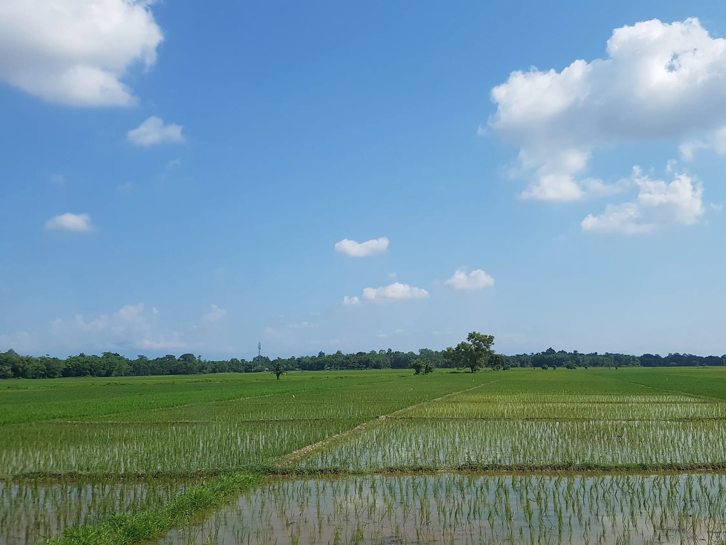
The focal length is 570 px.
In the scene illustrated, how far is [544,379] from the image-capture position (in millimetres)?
60423

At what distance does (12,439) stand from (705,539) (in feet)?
58.0

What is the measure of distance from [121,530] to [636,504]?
7523 mm

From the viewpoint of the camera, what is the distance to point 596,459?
478 inches

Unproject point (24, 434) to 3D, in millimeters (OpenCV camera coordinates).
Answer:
(-10340, 4982, 18176)

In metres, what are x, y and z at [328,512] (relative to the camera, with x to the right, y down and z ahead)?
(-0.51, 3.67, 8.71)

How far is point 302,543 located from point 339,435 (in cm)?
945

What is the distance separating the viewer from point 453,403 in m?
28.3

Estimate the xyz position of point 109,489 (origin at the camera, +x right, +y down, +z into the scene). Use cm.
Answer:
(-454, 391, 1055)

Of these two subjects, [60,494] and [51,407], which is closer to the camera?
[60,494]

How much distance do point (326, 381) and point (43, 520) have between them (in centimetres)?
5487

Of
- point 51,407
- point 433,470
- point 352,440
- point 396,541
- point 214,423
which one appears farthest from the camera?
point 51,407

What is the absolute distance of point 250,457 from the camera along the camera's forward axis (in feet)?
42.8

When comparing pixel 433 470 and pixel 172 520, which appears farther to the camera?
pixel 433 470

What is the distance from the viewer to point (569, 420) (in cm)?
1926

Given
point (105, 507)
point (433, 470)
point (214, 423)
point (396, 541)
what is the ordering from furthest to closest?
point (214, 423) → point (433, 470) → point (105, 507) → point (396, 541)

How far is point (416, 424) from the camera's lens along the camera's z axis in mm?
19040

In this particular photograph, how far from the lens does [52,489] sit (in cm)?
1073

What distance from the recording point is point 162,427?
19.2 meters

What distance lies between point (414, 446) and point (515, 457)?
286 centimetres

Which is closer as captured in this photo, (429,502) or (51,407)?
(429,502)

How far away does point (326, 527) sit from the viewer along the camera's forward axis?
26.1 feet

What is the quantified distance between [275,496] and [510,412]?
1474 cm
